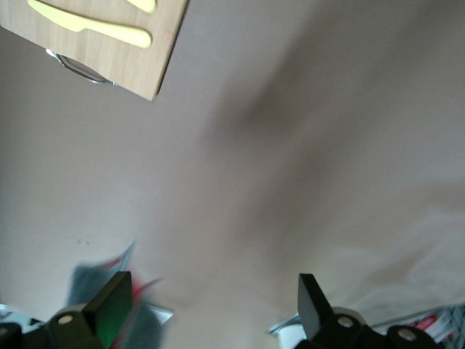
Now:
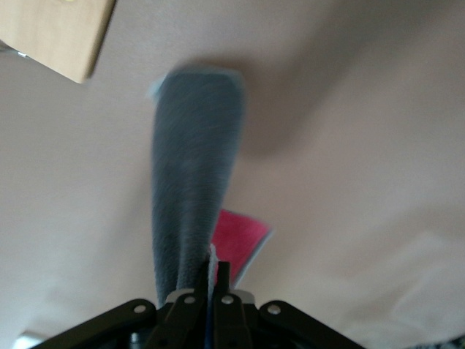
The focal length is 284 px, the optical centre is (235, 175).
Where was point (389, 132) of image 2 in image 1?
[387, 123]
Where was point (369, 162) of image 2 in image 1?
[373, 148]
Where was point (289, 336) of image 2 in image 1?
on the gripper
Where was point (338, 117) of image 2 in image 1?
[343, 113]
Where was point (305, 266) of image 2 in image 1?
[326, 235]
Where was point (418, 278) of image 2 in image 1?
[428, 246]
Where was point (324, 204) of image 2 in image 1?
[338, 182]
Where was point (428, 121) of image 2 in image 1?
[419, 113]
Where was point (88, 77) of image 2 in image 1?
[156, 95]
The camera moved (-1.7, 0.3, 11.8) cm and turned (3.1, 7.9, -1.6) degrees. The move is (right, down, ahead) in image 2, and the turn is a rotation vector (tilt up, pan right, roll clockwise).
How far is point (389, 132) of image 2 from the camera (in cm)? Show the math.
Same point in image 1: (387, 123)
Lens distortion: small
Corrected for the turn = (387, 123) rotated by (-3.1, -7.9, 1.6) degrees = (340, 145)
Parallax in x = 340 − 389 = -49 px
Pixels from centre = 340 − 235 = 105 px
Depth = (focal length × move right − pixels from centre × move ahead) ÷ parallax = (284 × (-1.7) − 105 × 11.8) ÷ (-49) = (-482.8 − 1239) ÷ (-49) = -1721.8 ÷ (-49) = 35.1 cm
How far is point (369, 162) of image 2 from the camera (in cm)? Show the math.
Same point in image 1: (373, 148)
Lens distortion: small
Corrected for the turn = (373, 148) rotated by (-3.1, -7.9, 1.6) degrees = (327, 168)
Parallax in x = 327 − 369 = -42 px
Pixels from centre = 327 − 235 = 92 px
Depth = (focal length × move right − pixels from centre × move ahead) ÷ parallax = (284 × (-1.7) − 92 × 11.8) ÷ (-42) = (-482.8 − 1085.6) ÷ (-42) = -1568.4 ÷ (-42) = 37.3 cm
